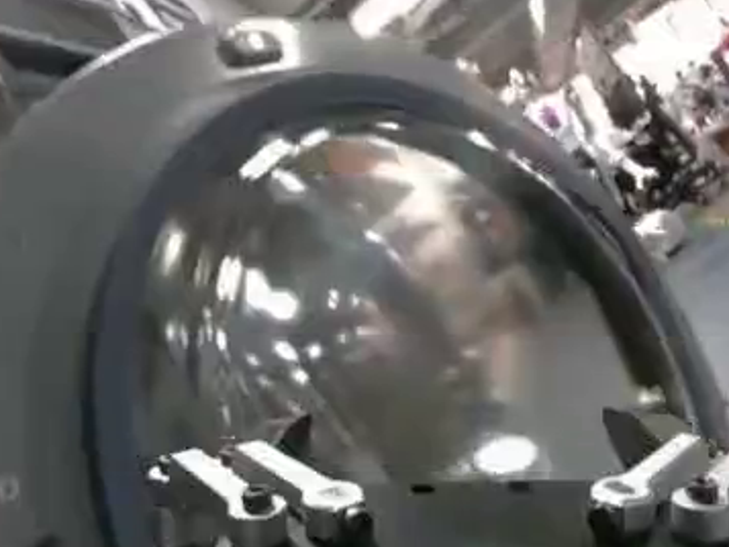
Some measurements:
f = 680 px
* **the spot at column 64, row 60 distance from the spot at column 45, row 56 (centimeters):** 2.2
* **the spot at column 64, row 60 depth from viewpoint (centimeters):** 58.4
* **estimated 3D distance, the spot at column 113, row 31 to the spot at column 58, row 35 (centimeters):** 10.8
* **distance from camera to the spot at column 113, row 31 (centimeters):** 69.5
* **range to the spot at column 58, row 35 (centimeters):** 59.5
